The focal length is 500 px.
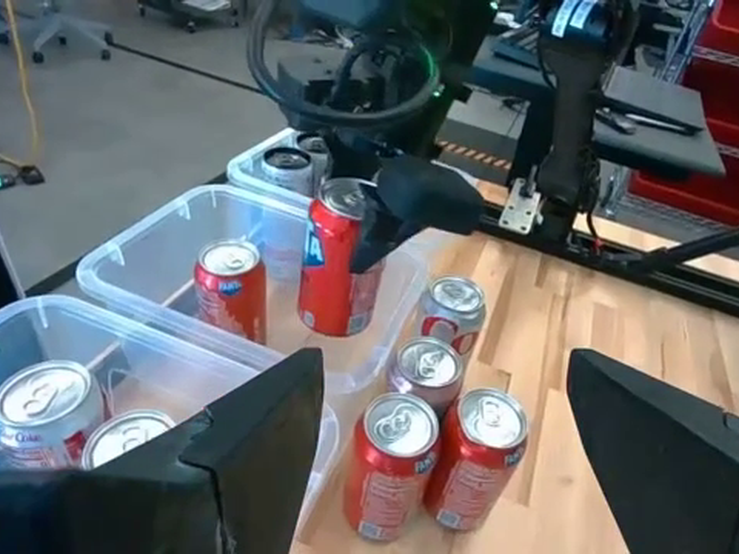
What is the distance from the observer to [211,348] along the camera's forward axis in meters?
0.36

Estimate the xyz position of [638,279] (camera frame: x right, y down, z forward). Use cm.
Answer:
(41.5, 0.4, 74.0)

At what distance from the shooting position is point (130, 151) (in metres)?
2.58

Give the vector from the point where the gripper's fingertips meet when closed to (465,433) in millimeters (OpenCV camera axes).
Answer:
(52, 93, 247)

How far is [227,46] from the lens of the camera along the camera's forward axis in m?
4.02

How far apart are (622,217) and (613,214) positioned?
0.158 feet

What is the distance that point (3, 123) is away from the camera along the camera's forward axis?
2630 mm

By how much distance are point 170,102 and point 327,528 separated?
318.9 cm

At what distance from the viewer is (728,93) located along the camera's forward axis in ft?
6.59

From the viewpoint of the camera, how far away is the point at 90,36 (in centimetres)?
351.7

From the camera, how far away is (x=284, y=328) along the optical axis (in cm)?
58.3

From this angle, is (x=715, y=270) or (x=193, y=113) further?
(x=193, y=113)

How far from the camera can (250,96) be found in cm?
332.4

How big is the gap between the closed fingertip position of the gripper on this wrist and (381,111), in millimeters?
226

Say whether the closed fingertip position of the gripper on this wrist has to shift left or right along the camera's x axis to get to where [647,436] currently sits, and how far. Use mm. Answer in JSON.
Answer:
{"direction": "right", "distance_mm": 26}

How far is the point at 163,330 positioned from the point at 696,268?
2.564 feet

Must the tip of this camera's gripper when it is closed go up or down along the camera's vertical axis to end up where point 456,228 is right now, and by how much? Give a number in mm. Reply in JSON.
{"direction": "up", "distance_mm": 49}

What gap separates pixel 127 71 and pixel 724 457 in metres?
3.93

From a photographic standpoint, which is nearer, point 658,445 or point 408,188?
point 658,445

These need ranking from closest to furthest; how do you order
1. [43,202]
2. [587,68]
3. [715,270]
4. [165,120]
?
[587,68] → [715,270] → [43,202] → [165,120]

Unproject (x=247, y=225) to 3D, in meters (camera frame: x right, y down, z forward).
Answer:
(-0.128, -0.054, 0.536)

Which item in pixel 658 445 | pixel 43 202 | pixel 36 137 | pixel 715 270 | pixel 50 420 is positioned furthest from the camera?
pixel 36 137

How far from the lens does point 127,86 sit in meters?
3.17

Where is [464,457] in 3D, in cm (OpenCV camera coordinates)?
(6.9, 13.2, 35.7)

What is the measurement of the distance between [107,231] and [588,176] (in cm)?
193.8

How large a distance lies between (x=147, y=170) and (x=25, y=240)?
666 millimetres

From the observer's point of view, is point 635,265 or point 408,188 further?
point 635,265
